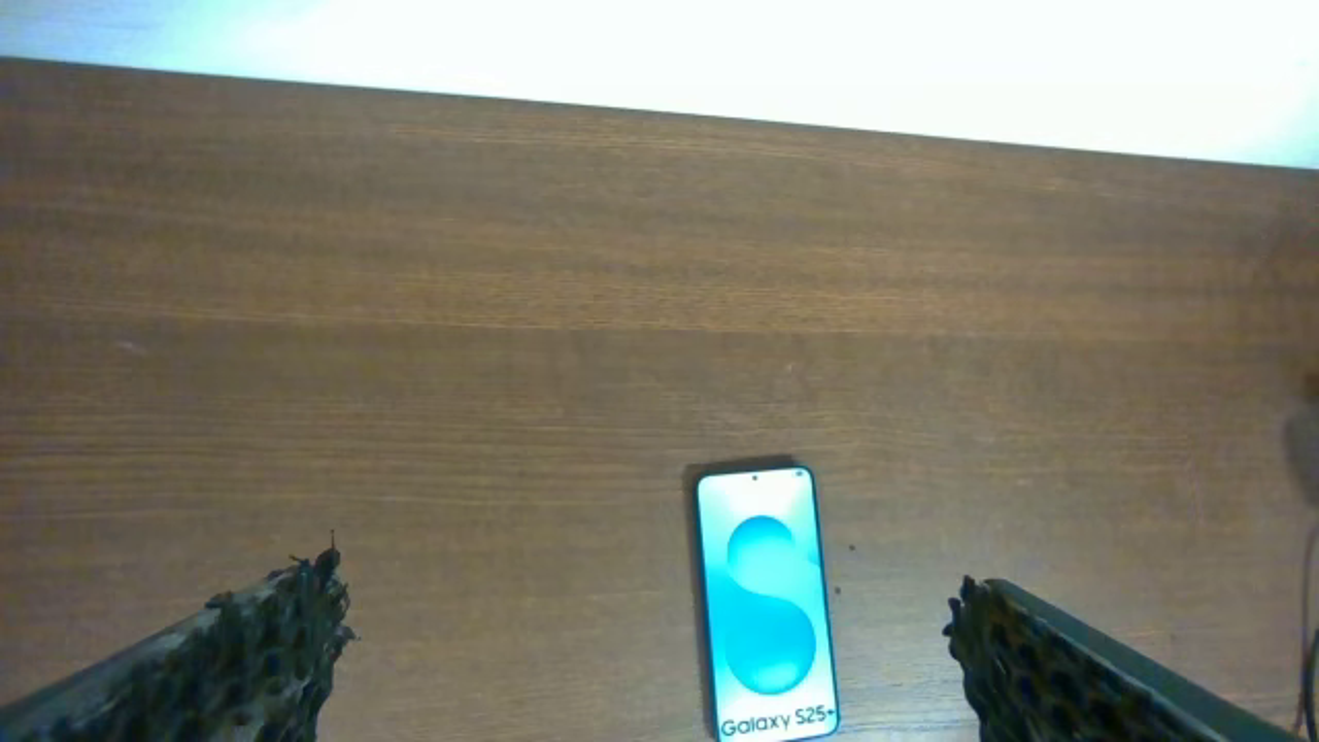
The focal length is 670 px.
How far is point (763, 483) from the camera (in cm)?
40.6
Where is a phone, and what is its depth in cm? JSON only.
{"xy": [757, 516], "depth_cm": 40.3}
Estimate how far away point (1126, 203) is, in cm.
50.8
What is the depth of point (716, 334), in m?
0.427
